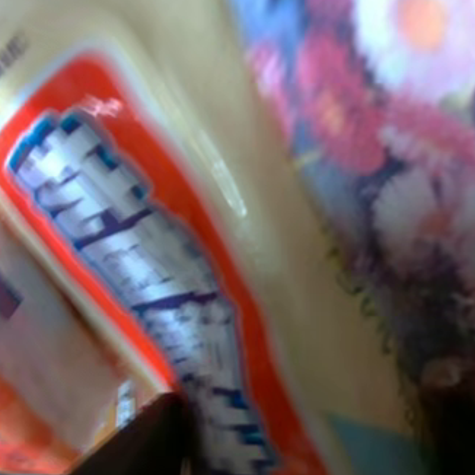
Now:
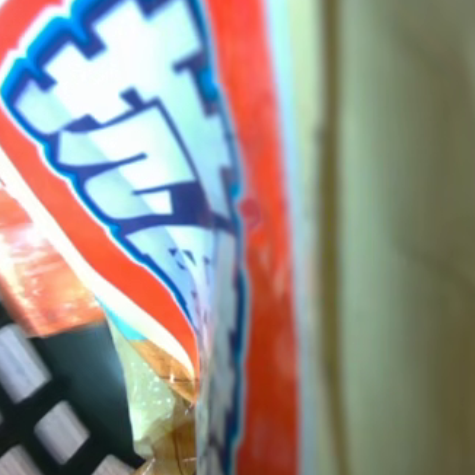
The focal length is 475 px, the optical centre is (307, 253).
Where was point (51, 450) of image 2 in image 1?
out of view
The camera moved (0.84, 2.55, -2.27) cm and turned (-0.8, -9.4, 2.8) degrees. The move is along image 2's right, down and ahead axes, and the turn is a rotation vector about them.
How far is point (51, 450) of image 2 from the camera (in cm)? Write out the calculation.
Same point in image 1: out of view, so can't triangulate
Depth by eye ≈ 17.1 cm
